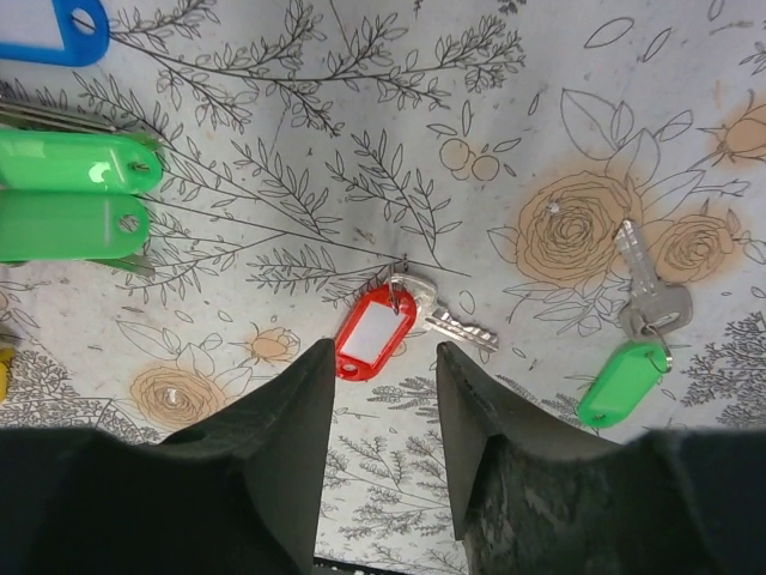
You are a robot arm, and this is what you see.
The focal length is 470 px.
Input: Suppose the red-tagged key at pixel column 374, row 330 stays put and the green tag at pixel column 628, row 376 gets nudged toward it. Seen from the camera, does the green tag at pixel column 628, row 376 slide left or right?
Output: Left
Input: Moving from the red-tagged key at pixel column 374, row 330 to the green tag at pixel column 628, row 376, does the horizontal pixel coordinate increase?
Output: Yes
